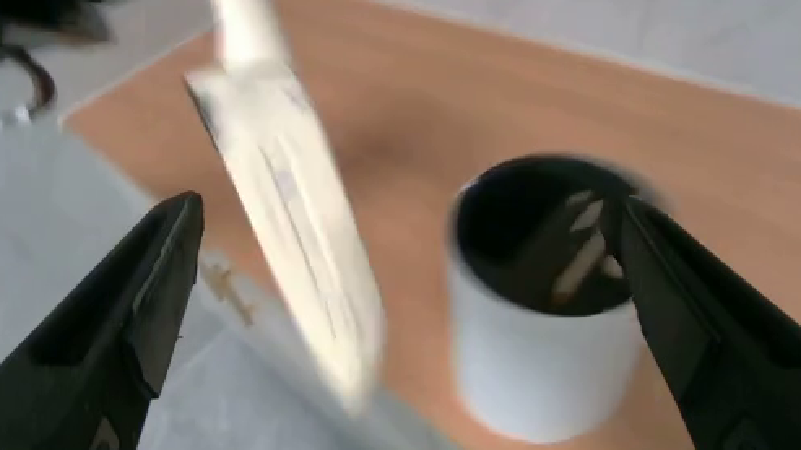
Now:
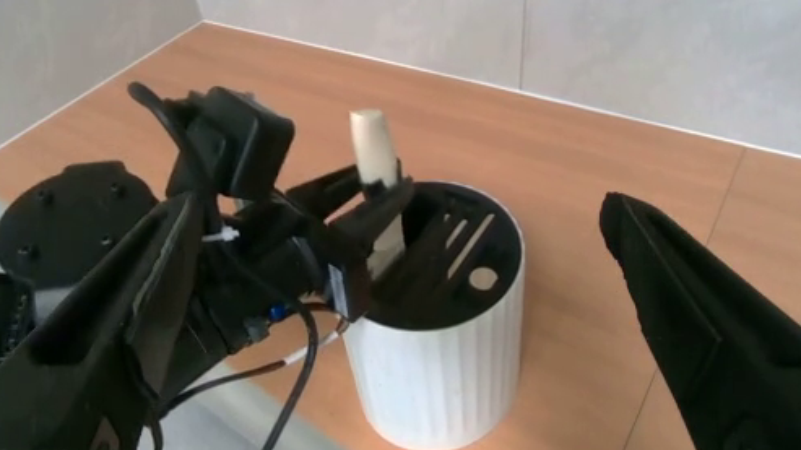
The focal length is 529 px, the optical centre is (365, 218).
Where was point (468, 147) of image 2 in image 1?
[571, 120]
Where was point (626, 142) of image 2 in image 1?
[754, 124]
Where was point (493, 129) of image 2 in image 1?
[599, 102]
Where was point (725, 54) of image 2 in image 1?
out of view
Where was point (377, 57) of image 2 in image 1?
[474, 20]
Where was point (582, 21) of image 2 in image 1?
out of view
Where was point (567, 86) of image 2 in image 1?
[689, 59]
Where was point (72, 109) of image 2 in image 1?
[162, 62]
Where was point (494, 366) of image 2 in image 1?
[608, 358]
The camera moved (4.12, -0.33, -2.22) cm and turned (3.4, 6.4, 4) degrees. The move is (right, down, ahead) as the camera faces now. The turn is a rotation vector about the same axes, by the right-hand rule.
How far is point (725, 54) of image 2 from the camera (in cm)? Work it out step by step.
Match in image 1: out of view, so can't triangulate
Depth ≈ 63.6 cm
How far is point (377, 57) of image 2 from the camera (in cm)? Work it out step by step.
Match in image 1: (474, 20)
Lens distortion: small
Without the rotation = (474, 20) rotated by (-3.4, -6.4, -4) degrees = (400, 53)
Shift in x = 400 − 377 = 23 px
Pixels from centre = 400 − 365 = 35 px
Depth = (focal length × move right − pixels from centre × move ahead) ÷ shift = (529 × 4.12 − 35 × (-2.22)) ÷ 23 = (2179.48 − (-77.7)) ÷ 23 = 2257.18 ÷ 23 = 98.1 cm
